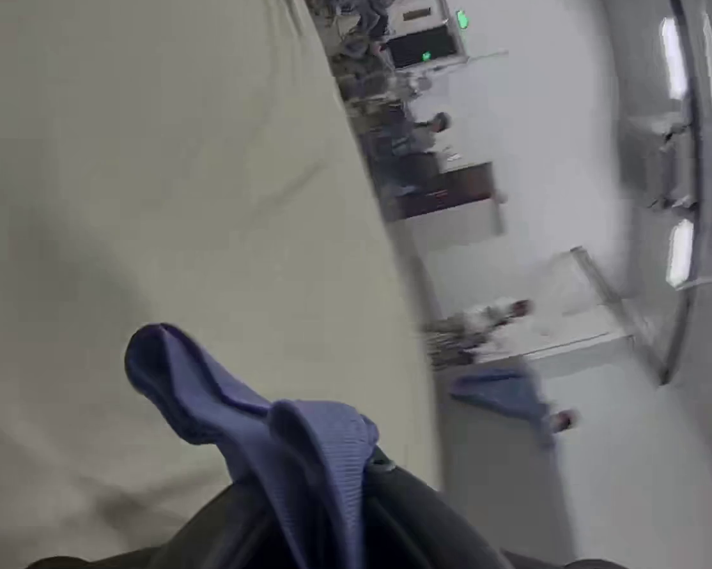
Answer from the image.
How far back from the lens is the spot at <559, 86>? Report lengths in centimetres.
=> 575.4 cm
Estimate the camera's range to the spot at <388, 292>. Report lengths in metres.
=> 1.264 m
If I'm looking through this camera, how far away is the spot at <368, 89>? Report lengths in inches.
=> 146.0 in
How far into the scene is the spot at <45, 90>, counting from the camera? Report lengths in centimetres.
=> 18.0 cm
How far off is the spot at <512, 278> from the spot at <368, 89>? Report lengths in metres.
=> 5.915 m
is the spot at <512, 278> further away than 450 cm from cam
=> Yes
